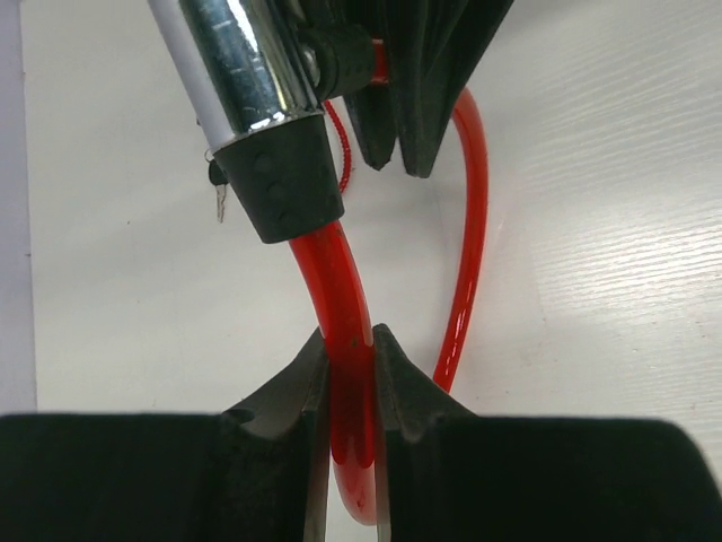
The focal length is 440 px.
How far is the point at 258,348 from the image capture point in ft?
1.11

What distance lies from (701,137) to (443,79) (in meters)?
0.17

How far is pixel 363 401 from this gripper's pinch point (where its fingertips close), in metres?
0.04

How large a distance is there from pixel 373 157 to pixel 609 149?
16.1 cm

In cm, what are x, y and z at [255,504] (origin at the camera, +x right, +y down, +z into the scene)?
(-1.2, 2.5, 4.8)

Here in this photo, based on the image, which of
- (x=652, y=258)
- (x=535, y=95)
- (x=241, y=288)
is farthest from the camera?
(x=241, y=288)

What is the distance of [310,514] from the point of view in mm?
70

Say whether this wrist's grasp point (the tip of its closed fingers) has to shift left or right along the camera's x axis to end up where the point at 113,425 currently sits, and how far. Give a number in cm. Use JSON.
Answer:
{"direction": "left", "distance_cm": 1.6}

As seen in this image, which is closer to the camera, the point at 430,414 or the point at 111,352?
the point at 430,414

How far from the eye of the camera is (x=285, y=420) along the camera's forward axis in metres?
0.07

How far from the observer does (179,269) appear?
381 mm

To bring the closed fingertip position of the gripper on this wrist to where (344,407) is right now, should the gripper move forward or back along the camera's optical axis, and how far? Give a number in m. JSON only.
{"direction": "back", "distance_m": 0.034}

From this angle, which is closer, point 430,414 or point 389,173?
point 430,414

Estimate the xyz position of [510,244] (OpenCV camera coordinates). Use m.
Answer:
(0.088, -0.020, 0.263)

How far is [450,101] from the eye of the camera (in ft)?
0.48

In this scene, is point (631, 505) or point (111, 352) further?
point (111, 352)

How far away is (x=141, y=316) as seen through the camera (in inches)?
15.67

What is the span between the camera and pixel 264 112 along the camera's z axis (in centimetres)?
8.4

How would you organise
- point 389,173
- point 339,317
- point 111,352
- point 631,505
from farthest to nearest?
point 111,352
point 389,173
point 339,317
point 631,505

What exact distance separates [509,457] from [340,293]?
7.5 cm

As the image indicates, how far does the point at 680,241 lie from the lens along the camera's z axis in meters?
0.23

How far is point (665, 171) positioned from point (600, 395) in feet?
0.41

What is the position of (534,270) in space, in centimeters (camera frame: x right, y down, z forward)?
(9.9, -0.4, 25.6)

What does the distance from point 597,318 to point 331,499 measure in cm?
20.9

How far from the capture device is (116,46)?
44.9 centimetres

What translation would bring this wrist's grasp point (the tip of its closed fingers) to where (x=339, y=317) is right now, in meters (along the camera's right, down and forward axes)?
(-0.002, -0.009, -0.043)

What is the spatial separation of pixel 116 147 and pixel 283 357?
0.946 feet
